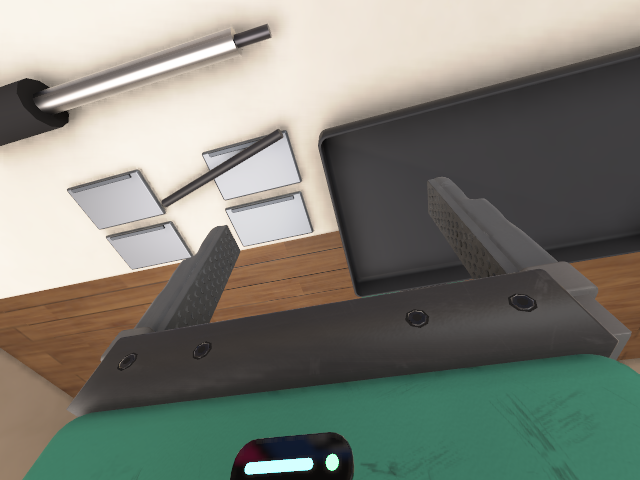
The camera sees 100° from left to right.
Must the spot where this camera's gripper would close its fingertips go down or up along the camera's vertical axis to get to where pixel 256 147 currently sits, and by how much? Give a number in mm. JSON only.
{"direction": "up", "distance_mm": 83}

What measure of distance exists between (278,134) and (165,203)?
0.16 meters

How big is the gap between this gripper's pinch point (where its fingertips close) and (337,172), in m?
0.17

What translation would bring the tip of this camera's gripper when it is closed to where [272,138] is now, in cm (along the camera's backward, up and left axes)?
(-12.0, 9.0, 5.1)

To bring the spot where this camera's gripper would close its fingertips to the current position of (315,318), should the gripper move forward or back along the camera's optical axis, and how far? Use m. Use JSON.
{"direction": "back", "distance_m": 0.088}

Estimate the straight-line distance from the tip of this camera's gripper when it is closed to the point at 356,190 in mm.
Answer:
178

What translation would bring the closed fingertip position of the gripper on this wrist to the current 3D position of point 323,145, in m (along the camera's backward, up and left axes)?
(-0.136, 0.089, 0.000)

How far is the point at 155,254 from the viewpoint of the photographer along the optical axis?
0.38 m

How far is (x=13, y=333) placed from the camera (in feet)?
5.51

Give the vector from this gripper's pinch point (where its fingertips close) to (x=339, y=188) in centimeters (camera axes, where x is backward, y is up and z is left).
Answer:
(-16.6, 4.9, -2.0)

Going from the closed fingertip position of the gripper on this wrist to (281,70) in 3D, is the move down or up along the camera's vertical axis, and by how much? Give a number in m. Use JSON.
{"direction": "up", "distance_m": 0.149}

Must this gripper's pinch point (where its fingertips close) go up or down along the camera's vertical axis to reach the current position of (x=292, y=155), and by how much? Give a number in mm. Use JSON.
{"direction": "up", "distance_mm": 81}

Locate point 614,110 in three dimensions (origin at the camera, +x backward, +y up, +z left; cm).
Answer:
(-26.7, 12.8, -29.1)

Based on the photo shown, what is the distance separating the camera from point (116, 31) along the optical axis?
24.4cm

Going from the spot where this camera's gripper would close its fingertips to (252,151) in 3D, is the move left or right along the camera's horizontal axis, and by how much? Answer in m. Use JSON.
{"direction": "left", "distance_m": 0.073}

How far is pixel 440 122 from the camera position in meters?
0.28

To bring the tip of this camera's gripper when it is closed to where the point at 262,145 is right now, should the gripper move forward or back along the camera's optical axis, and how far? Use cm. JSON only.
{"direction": "forward", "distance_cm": 12.4}

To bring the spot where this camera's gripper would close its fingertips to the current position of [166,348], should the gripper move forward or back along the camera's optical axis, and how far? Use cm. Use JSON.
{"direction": "back", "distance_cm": 8.4}
